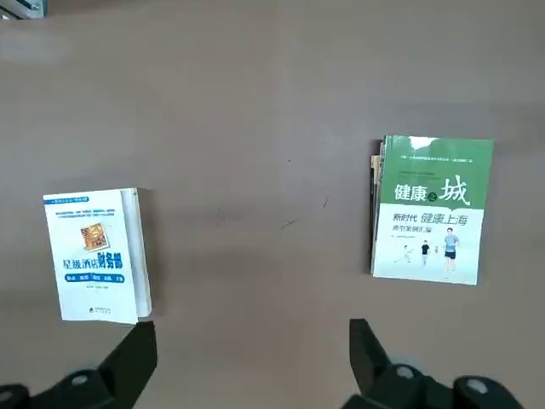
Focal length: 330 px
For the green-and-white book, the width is 18.1 centimeters.
